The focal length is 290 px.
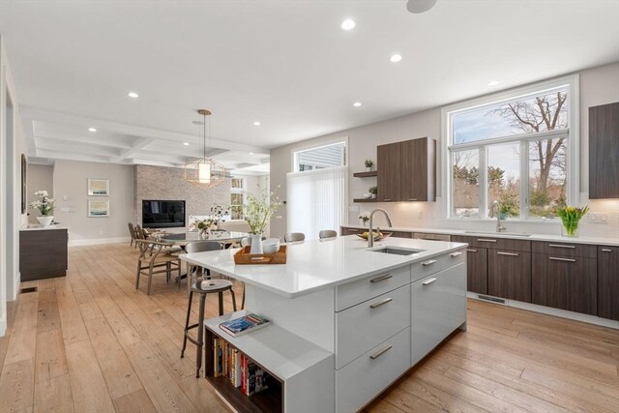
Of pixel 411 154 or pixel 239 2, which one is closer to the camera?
pixel 239 2

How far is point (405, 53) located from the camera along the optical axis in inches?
121

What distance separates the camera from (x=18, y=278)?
4.58 m

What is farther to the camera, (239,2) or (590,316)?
(590,316)

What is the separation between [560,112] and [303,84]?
10.8ft

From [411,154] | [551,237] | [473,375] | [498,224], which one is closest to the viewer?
[473,375]

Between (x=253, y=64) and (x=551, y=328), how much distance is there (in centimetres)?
419

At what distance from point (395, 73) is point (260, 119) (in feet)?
8.78

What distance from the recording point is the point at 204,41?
112 inches

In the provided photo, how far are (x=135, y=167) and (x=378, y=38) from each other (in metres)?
9.58

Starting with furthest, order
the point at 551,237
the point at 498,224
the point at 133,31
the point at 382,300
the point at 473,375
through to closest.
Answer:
1. the point at 498,224
2. the point at 551,237
3. the point at 133,31
4. the point at 473,375
5. the point at 382,300

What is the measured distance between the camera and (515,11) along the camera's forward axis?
2.41 metres

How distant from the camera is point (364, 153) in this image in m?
5.77

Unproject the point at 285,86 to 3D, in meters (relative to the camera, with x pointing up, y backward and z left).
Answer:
(1.60, -3.92, 0.32)

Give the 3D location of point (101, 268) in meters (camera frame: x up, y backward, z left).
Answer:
(-1.24, -5.88, 4.17)

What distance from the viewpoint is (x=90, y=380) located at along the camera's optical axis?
2.09 m

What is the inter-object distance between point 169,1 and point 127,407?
2.89 metres

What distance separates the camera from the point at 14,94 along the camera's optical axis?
3826 millimetres

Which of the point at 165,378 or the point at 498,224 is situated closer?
the point at 165,378

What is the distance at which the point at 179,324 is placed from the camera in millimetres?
3080

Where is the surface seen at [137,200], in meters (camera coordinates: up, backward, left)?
(0.19, -9.71, 5.67)

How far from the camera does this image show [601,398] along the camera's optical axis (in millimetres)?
1900

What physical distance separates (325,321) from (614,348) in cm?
281
